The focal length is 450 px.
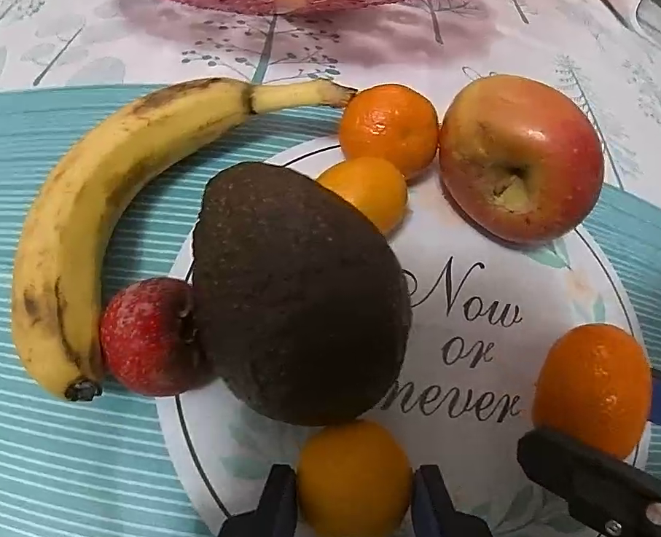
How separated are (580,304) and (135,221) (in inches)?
7.32

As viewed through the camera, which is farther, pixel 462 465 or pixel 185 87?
pixel 185 87

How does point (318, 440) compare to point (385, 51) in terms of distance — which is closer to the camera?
point (318, 440)

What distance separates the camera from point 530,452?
110mm

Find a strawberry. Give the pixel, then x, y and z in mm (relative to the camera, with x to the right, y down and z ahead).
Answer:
(146, 339), at (-47, 16, 107)

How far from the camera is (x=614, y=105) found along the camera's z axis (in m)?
0.276

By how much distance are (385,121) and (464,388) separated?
100 mm

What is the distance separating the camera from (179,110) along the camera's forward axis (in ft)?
0.497

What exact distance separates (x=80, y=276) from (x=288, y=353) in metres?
0.069

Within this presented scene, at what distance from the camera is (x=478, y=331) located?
0.520 feet

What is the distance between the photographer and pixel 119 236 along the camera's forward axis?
15.6cm

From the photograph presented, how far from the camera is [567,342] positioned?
0.378 feet

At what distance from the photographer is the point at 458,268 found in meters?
0.171

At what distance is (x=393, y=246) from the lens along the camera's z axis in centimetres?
17.1

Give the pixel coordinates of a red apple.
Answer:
(521, 157)

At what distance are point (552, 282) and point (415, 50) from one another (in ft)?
0.528

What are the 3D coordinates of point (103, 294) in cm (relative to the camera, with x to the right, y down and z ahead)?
(-7.9, 0.6, 14.3)

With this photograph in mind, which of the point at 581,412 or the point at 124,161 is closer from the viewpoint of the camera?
the point at 581,412

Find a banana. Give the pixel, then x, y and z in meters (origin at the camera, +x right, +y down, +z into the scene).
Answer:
(87, 222), at (-0.076, -0.018, 0.127)

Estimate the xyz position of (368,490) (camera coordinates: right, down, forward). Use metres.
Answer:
(0.009, 0.053, 0.099)

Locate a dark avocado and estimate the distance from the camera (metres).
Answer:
[298, 303], 0.096 metres
